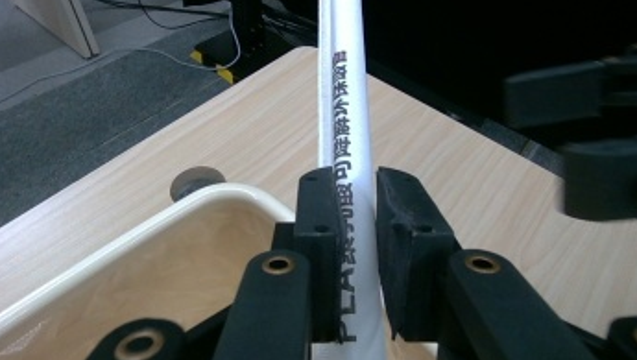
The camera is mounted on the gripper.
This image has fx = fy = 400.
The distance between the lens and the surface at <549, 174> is 0.403 m.
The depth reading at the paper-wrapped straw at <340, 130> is 0.118 m.
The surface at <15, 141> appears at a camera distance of 1.245 m.
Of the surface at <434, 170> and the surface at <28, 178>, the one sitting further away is the surface at <28, 178>.
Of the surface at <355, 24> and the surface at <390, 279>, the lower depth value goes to the surface at <390, 279>.
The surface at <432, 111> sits 0.454 m from the camera.
